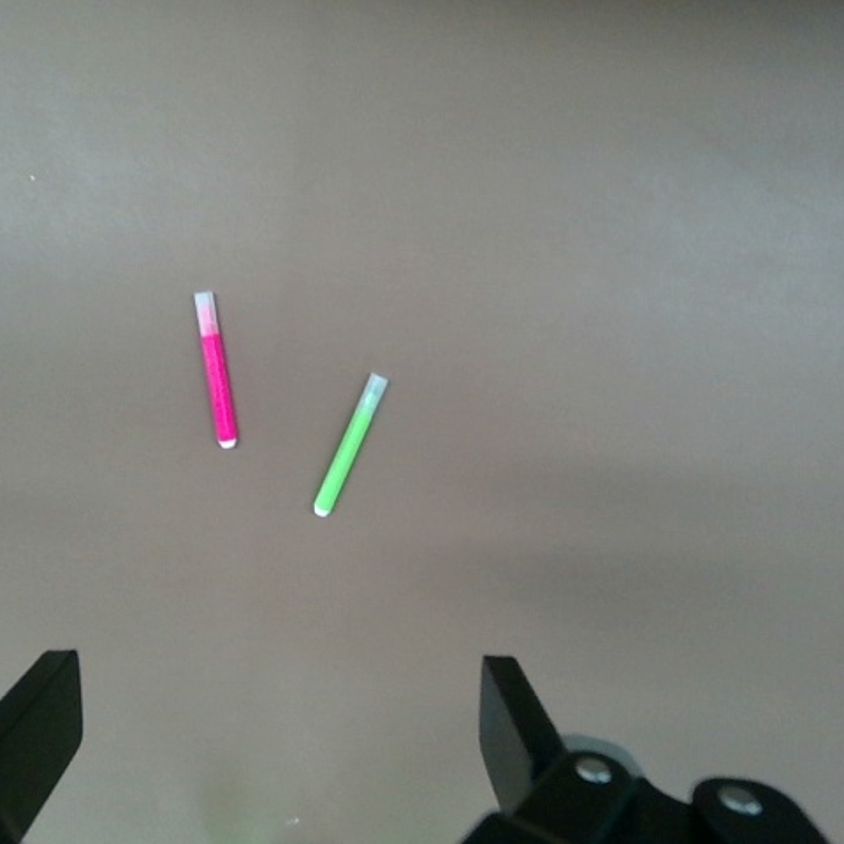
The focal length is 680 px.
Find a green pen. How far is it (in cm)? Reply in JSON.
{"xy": [373, 391], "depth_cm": 57.8}
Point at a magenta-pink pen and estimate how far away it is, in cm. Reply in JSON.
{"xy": [206, 299], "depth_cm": 56.8}
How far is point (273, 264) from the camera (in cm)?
56.8
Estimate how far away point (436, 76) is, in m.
0.538
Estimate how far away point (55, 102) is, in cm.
54.7
